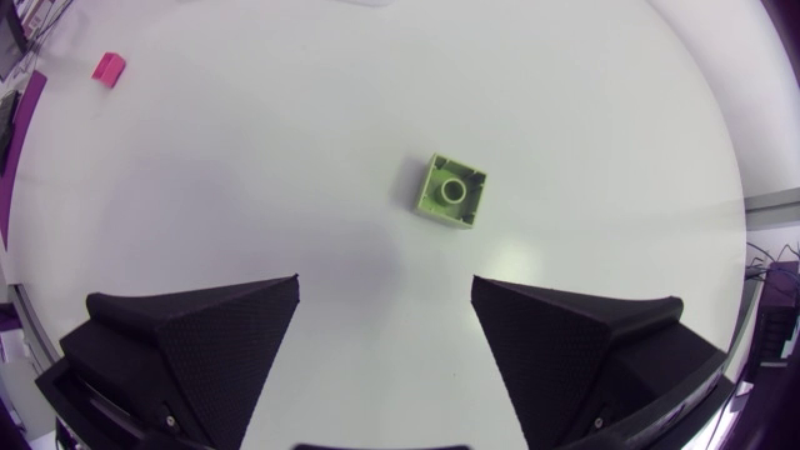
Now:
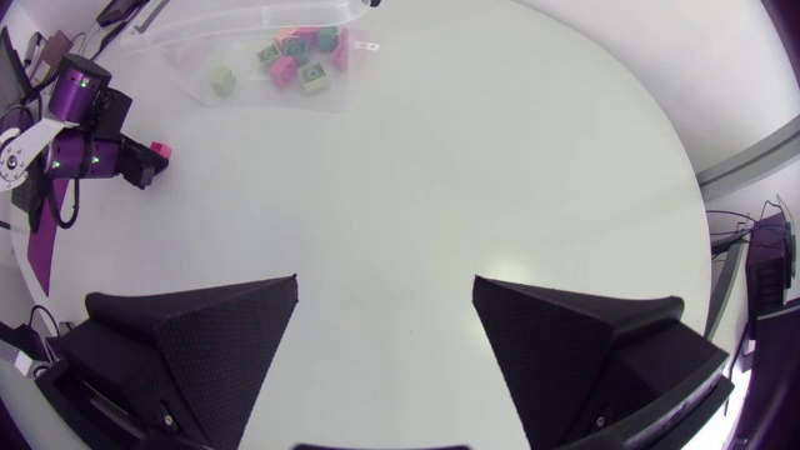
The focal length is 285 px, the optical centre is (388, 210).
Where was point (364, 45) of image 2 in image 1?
out of view
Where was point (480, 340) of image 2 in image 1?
hidden
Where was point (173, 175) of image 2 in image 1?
[120, 94]
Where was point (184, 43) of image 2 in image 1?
out of view
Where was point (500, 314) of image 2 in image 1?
on the gripper
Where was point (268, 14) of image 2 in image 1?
out of view
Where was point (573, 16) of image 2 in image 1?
out of view
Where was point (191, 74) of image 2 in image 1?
out of view
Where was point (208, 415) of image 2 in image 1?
on the gripper
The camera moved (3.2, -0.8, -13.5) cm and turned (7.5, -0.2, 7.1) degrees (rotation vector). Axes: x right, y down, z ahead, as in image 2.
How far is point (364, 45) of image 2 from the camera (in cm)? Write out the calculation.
Same point in image 1: out of view, so can't triangulate
Depth ≈ 36.1 cm
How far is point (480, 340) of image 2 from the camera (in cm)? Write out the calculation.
Same point in image 1: hidden, so can't triangulate
Depth ≈ 27.3 cm
